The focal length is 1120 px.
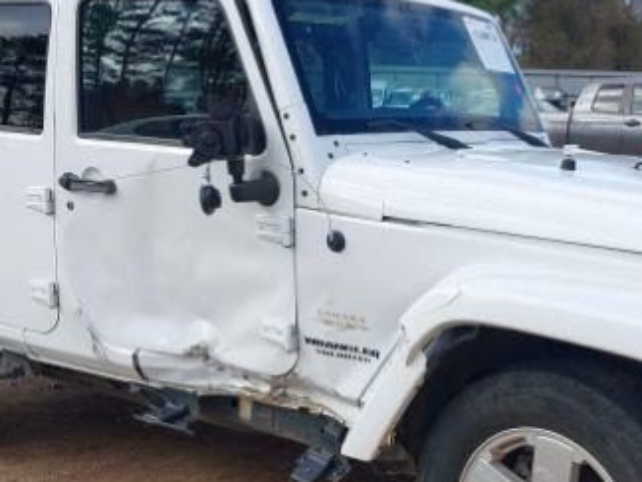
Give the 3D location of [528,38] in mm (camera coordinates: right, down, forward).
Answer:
(10889, -10583, 59184)

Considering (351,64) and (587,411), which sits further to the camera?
(351,64)

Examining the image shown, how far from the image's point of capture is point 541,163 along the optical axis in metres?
3.78

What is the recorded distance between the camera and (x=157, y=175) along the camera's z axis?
405 centimetres

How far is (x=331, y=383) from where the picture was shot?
12.2ft

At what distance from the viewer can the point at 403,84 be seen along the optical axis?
4.22 m

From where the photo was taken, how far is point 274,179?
12.2 feet

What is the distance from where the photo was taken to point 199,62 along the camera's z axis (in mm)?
4006

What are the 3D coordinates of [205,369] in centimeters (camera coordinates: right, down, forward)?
(-42, 47, 406)

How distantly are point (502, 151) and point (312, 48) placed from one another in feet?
2.58

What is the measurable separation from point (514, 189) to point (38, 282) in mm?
2103

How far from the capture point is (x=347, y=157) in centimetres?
372

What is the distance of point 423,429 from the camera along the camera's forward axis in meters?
3.65

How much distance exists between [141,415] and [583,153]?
6.59ft

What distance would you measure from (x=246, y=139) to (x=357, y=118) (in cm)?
50

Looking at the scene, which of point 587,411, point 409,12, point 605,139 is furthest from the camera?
point 605,139

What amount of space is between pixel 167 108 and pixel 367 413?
1.39 meters

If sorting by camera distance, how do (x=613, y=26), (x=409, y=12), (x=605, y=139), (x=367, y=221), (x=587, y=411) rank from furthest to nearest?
(x=613, y=26) > (x=605, y=139) > (x=409, y=12) > (x=367, y=221) > (x=587, y=411)

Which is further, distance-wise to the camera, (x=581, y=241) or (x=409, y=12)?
(x=409, y=12)

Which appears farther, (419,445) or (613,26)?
(613,26)

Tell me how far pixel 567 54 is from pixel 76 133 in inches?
2279

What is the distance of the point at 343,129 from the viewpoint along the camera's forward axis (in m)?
3.84

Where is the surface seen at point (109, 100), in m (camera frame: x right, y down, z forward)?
(-0.78, -0.52, 4.26)
